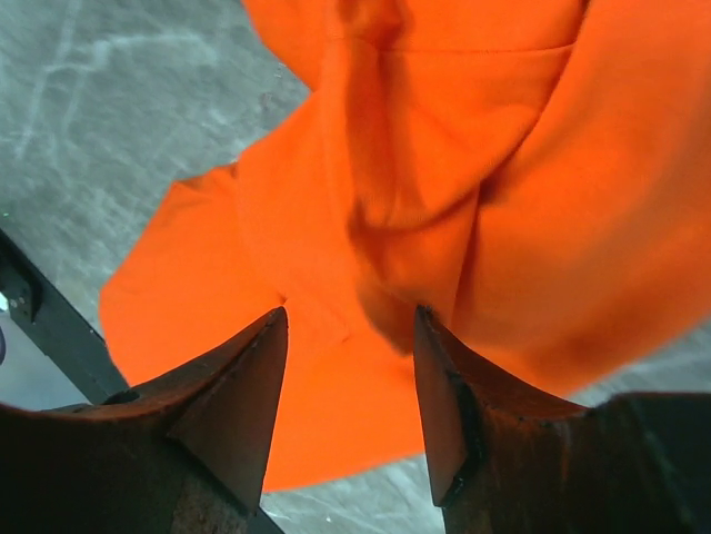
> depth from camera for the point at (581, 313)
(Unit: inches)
5.9 in
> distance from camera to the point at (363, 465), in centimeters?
25.9 cm
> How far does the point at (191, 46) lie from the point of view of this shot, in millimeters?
212 mm
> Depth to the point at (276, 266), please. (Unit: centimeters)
19.3 cm
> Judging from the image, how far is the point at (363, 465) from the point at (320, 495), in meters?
0.082 m
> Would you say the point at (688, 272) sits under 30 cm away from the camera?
yes
